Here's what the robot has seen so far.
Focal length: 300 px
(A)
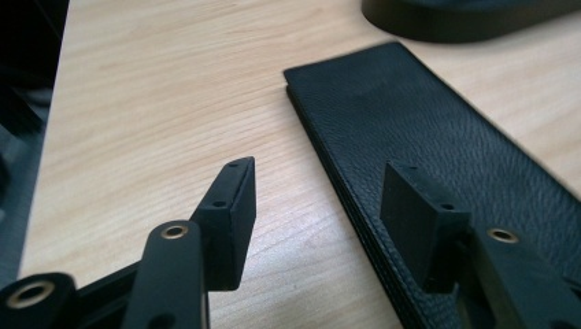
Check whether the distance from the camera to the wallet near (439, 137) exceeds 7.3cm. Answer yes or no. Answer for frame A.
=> yes
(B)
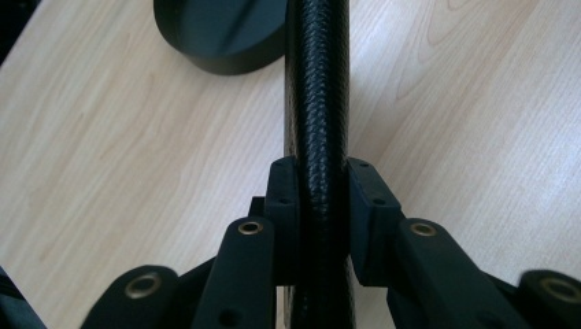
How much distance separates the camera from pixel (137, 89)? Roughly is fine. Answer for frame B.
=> around 30cm
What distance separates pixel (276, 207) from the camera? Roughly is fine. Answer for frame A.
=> around 16cm
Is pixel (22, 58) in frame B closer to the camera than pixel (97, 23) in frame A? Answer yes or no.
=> no
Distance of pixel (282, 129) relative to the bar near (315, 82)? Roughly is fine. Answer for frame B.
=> around 14cm
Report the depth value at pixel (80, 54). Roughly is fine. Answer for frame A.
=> around 28cm
